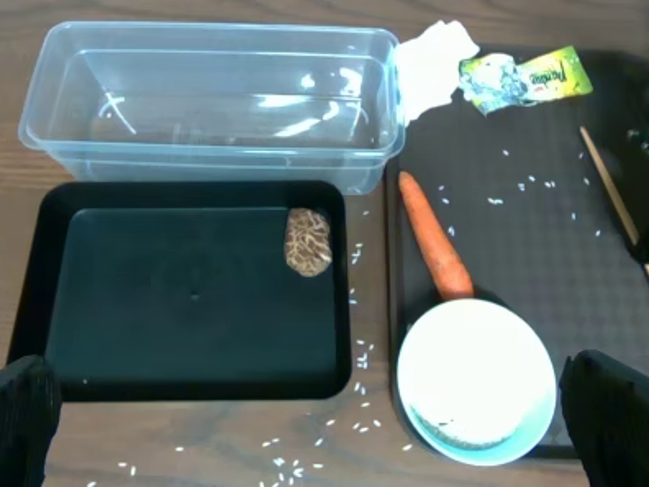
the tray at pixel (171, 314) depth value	467 millimetres
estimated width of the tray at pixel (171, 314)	187 millimetres
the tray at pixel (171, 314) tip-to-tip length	276 millimetres
